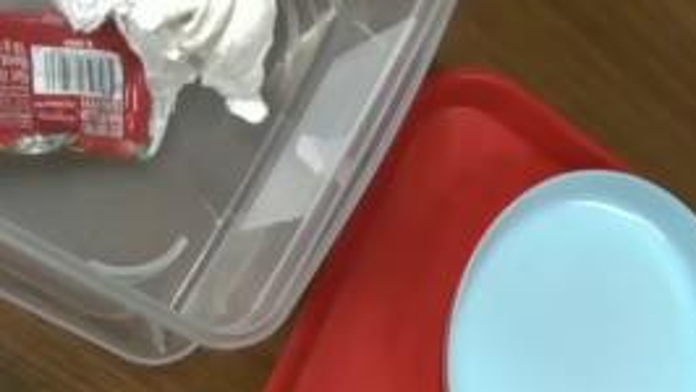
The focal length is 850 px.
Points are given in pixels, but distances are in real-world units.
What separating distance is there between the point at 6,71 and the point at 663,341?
1.068ft

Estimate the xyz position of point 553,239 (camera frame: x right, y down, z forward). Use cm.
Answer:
(9.9, 2.1, 40.6)

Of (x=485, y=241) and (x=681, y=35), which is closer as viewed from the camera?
(x=485, y=241)

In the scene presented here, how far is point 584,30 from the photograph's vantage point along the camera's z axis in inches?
17.58

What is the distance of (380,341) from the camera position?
36.3 centimetres

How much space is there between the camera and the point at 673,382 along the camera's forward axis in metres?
0.420

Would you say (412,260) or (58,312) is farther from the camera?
(412,260)

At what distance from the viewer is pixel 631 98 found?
0.452 meters

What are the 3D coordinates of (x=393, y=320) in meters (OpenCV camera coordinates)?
(0.020, 0.055, 0.368)

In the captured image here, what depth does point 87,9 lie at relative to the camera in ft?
1.011

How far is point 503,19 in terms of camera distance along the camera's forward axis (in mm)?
425

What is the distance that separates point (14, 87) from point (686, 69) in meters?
0.351

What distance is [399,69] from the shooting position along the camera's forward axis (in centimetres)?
27.4

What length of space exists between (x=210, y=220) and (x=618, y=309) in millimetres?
209

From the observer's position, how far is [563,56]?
0.437 m

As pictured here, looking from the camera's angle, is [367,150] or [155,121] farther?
[155,121]

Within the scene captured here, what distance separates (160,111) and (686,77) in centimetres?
29.7

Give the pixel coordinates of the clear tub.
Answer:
(299, 205)
